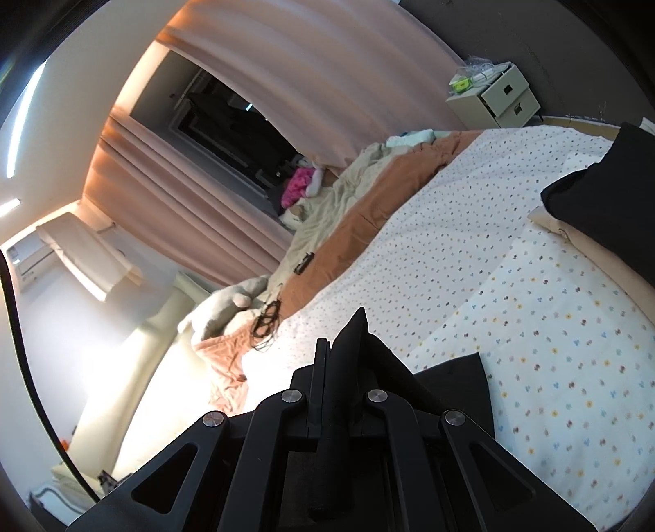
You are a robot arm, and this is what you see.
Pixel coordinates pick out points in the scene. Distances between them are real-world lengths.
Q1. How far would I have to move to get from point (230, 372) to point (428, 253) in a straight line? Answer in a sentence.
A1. Taking depth into account, point (230, 372) and point (428, 253) are 99.4 cm apart.

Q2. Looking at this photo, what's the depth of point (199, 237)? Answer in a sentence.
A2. From the viewpoint of this photo, point (199, 237) is 163.1 cm away.

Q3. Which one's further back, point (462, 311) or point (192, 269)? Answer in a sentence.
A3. Of point (462, 311) and point (192, 269), the more remote from the camera is point (192, 269).

